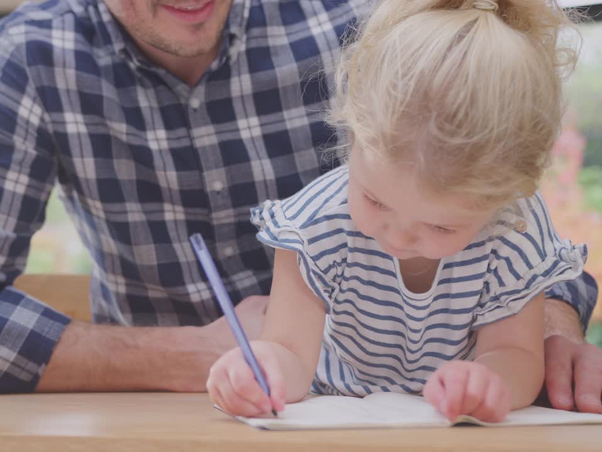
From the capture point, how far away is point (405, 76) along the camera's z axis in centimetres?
88

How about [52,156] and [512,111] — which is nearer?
[512,111]

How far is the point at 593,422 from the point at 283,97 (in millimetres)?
1006

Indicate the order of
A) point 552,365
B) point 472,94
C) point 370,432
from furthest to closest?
1. point 552,365
2. point 472,94
3. point 370,432

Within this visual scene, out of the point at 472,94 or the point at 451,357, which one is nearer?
the point at 472,94

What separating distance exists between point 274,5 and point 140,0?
295 mm

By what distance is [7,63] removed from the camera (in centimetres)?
155

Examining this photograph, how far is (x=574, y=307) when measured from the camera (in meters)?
1.42

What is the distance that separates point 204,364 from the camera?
1.27 meters

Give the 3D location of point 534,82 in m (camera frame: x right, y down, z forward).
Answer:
(0.27, -0.17, 0.89)

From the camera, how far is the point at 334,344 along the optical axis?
1.23 metres

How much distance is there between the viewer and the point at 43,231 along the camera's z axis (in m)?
4.05

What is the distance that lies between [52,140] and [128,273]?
319 millimetres

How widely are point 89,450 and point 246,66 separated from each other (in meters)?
1.08

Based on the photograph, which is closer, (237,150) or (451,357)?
(451,357)

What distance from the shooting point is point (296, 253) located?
1.09 m

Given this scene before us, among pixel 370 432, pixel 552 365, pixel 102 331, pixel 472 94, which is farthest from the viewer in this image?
pixel 102 331

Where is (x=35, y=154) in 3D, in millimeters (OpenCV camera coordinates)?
(-532, -144, 1549)

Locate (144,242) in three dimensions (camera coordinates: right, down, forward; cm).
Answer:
(-33, 3, 161)

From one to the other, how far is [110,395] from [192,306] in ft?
1.77

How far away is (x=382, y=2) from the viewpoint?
1.05 meters

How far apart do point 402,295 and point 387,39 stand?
0.38m

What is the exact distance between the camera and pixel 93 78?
1.57 metres
